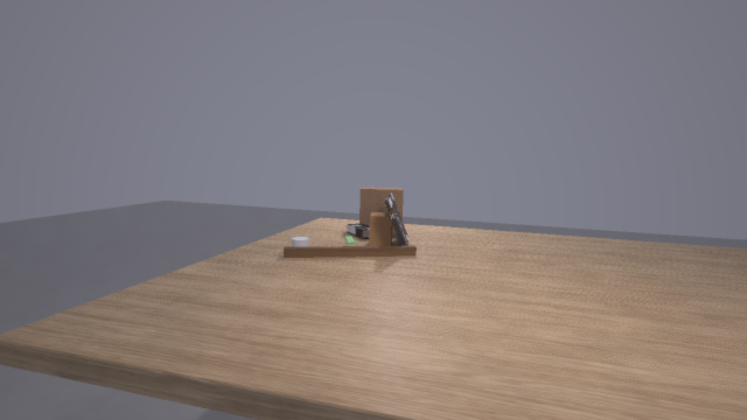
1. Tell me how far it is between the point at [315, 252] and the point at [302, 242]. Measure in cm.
6.4 cm.
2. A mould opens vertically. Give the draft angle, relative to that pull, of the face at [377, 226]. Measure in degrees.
0 deg.
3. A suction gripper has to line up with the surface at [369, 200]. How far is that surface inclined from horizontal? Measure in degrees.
90 deg.
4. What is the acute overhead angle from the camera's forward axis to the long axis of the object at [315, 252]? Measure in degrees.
80 deg.
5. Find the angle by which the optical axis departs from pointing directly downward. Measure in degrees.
82 deg.
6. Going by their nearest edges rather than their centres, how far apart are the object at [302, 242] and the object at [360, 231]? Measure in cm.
16.4 cm.
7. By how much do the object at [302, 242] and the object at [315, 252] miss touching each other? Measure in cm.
4.0 cm.
